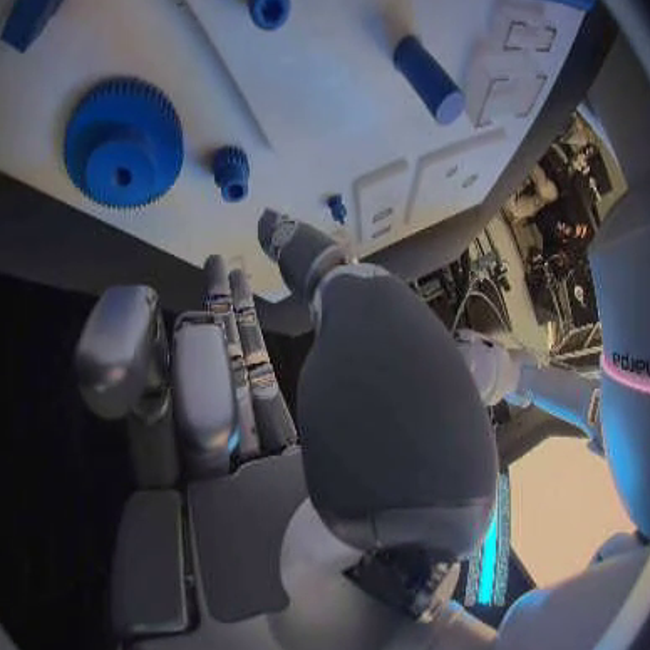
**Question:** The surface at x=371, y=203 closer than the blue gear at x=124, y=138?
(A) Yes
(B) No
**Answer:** (B) No

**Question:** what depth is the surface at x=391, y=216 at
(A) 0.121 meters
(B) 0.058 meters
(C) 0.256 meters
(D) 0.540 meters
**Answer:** (C) 0.256 meters

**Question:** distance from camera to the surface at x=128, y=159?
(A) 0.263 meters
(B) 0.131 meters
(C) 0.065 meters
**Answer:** (C) 0.065 meters

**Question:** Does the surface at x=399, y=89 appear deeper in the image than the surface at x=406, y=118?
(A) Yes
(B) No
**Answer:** (B) No

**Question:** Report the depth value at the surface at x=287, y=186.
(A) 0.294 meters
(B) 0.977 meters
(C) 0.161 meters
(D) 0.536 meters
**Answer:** (C) 0.161 meters

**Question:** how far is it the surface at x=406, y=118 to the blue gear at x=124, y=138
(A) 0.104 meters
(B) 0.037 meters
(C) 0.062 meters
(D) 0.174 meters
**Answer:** (D) 0.174 meters

